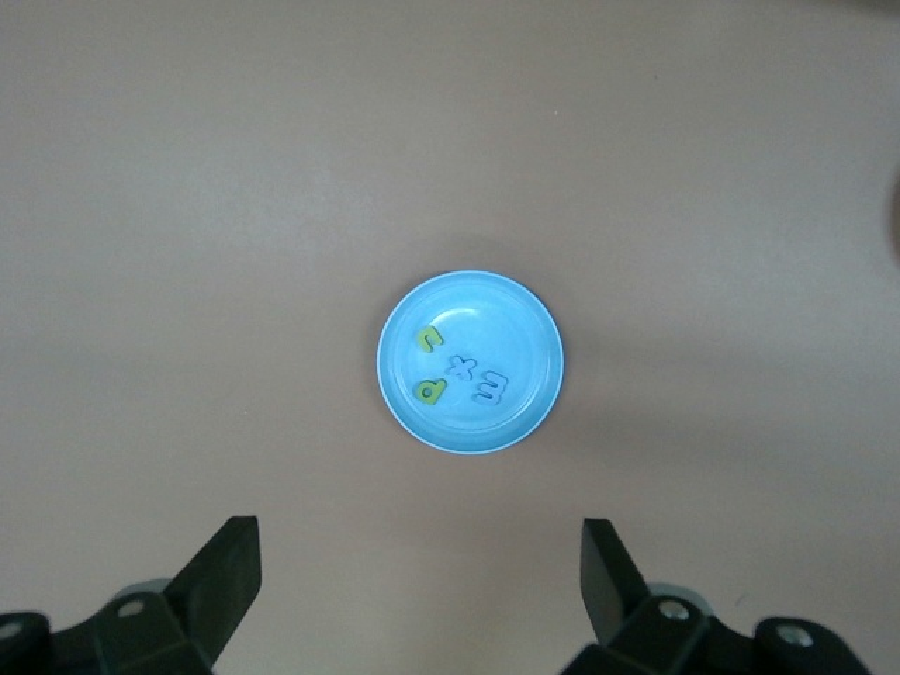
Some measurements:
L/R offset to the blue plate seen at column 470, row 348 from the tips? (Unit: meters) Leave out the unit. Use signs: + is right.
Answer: 0.027
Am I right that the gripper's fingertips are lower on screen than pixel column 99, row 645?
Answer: no
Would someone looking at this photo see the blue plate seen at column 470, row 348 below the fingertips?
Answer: no
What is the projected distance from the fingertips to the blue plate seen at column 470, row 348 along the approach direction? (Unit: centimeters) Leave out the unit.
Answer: 44.1
